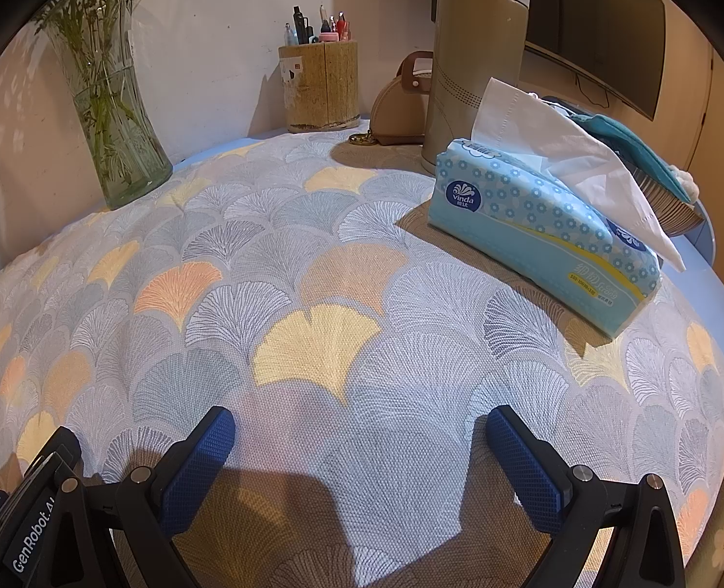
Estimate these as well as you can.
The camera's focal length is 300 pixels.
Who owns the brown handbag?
Can't tell from the photo.
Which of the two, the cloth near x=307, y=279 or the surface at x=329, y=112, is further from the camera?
The surface at x=329, y=112.
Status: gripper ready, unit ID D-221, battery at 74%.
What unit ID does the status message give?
The unit ID is D-221.
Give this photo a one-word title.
Tabletop
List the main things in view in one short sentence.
There is a glass vase with stems, a wooden pen holder, a brown bag, a tall cylinder, a pack of tissues, a basket, a screen, a patterned cloth and a black and blue gripper.
